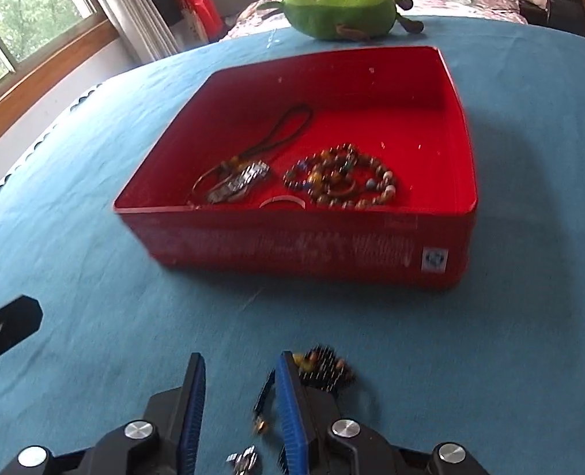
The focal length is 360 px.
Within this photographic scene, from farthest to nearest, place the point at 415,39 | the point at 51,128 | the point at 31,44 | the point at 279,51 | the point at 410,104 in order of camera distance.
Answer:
the point at 31,44 → the point at 51,128 → the point at 279,51 → the point at 415,39 → the point at 410,104

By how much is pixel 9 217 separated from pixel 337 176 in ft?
1.710

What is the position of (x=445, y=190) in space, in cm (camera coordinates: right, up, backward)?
(12.1, 3.8, -25.9)

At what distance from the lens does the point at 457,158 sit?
10.05 inches

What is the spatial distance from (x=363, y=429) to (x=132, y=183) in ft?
0.823

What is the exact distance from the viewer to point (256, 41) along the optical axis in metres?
0.608

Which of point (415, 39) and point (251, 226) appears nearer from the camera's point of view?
point (251, 226)

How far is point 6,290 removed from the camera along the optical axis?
32.2 cm

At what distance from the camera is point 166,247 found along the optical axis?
0.253 metres

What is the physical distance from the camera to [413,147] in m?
0.300

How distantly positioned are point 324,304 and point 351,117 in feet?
0.710

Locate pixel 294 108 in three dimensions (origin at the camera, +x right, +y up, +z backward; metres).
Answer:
(0.005, 0.146, -0.384)

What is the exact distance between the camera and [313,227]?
0.643ft

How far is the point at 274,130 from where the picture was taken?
36.6 centimetres

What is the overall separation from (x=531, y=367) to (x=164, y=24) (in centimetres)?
233.5

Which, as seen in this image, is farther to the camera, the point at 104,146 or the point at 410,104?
the point at 104,146

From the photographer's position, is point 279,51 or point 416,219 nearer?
point 416,219

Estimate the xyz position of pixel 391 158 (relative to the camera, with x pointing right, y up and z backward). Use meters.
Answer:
(0.087, 0.070, -0.298)

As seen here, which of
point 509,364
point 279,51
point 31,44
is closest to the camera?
point 509,364

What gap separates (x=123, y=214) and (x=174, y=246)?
0.147 ft

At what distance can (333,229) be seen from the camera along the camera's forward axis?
0.633 ft

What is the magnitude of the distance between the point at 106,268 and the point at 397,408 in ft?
0.884

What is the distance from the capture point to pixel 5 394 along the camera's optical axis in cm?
22.6
